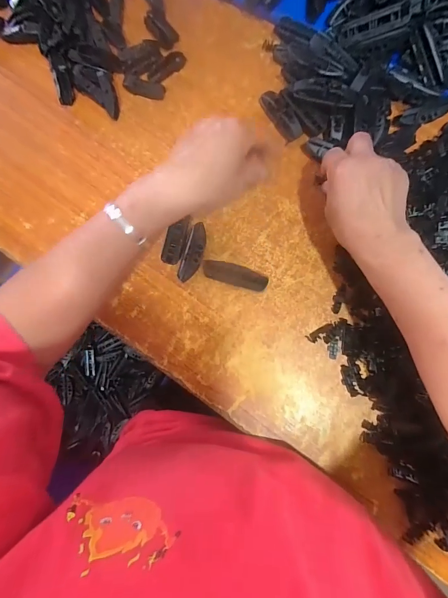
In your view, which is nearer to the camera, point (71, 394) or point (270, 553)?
point (270, 553)

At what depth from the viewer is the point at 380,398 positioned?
35.8cm

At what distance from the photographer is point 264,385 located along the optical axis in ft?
1.203

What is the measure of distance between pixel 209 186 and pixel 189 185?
20mm

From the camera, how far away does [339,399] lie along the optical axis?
36.4 centimetres

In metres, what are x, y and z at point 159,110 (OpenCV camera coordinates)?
(-0.082, -0.241, 0.414)

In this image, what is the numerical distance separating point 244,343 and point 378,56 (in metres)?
0.372

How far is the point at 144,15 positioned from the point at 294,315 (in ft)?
1.423

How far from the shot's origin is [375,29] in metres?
0.367

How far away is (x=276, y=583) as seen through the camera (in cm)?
19.2

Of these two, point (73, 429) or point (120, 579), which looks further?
point (73, 429)

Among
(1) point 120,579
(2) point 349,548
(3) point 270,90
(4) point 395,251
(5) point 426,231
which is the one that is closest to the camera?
(1) point 120,579

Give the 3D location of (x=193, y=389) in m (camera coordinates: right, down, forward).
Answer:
(-0.034, 0.103, 0.368)

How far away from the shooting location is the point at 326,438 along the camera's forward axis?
0.359 metres

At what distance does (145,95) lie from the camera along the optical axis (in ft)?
1.351

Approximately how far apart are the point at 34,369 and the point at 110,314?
0.125 m

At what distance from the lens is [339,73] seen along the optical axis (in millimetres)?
380

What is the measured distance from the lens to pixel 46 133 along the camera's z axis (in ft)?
1.356

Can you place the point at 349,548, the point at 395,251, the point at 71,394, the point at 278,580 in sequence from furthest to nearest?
the point at 71,394, the point at 395,251, the point at 349,548, the point at 278,580

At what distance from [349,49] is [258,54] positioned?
0.113 metres

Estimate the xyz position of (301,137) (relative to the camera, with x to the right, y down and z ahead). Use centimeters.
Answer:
(9.7, -20.2, 40.4)

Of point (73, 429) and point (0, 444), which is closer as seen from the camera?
point (0, 444)

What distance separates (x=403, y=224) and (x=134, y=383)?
65.8 cm
